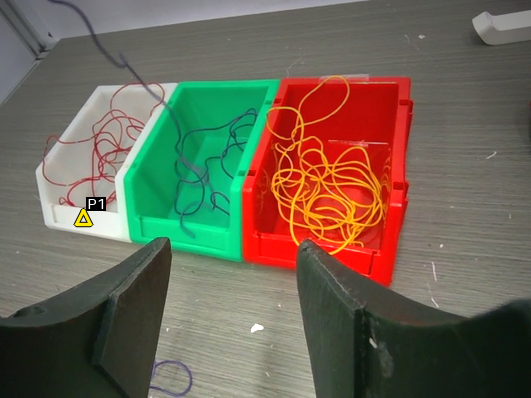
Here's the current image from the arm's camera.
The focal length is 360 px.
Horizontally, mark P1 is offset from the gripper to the left.
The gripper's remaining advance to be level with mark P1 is 15 centimetres.
